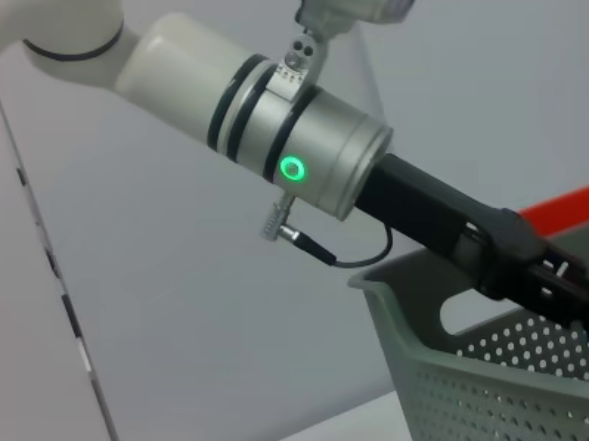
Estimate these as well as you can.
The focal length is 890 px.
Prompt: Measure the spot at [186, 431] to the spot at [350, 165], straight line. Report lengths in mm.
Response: 498 mm

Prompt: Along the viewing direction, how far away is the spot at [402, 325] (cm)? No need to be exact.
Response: 49 cm

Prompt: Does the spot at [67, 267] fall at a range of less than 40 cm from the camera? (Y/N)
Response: N

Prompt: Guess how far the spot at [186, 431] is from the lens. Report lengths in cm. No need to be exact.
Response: 92 cm

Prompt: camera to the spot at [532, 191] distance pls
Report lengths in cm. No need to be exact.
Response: 79 cm

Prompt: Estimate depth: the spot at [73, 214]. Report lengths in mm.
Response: 897 mm

